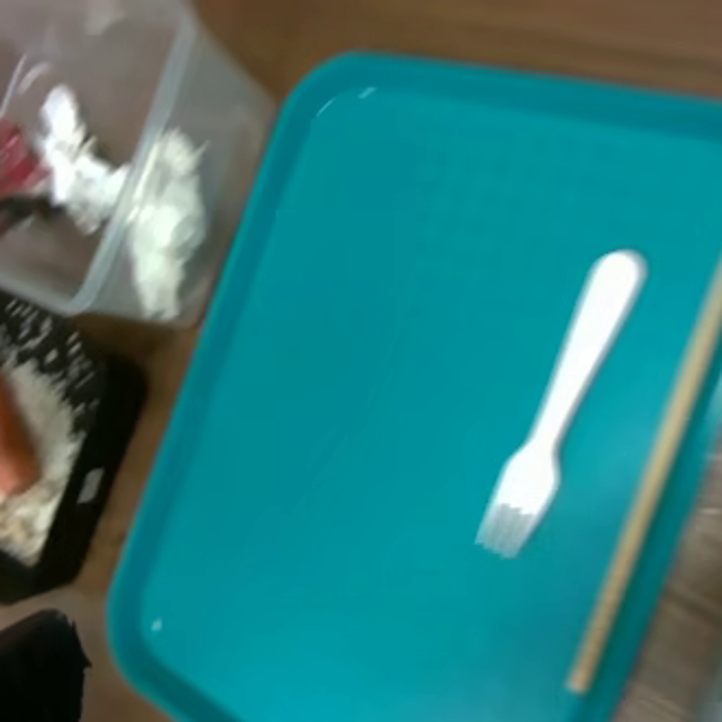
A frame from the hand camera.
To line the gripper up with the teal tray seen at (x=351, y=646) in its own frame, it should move 34 mm to the left and 220 mm down.
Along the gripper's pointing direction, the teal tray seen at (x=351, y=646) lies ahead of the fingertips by 226 mm.
